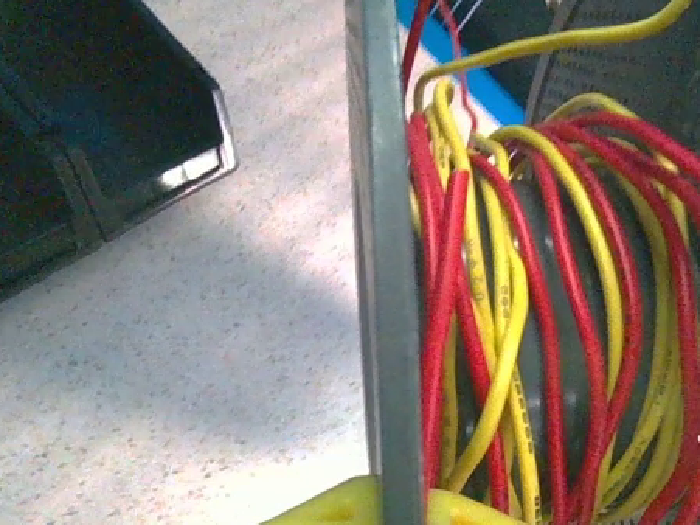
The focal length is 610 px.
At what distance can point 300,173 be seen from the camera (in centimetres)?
54.3

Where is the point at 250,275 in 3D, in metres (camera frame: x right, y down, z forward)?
(-0.077, 0.011, 0.480)

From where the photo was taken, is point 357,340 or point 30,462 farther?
point 357,340

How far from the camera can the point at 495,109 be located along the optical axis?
0.705 m

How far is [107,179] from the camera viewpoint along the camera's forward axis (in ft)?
1.514

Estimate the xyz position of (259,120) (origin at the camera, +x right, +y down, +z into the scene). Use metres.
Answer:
(-0.078, -0.124, 0.550)

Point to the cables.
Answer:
(581, 317)

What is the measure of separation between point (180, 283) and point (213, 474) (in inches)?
5.51

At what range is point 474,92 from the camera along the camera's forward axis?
0.700 metres

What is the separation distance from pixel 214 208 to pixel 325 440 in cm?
20.1

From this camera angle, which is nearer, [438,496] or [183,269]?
[438,496]

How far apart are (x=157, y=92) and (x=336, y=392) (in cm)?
25.7

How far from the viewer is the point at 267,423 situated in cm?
43.4

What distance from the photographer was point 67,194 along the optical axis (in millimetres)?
386

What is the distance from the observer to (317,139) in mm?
567

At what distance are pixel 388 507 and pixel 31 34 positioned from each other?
20.31 inches

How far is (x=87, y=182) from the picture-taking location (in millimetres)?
393

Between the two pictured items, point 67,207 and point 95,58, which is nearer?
point 67,207
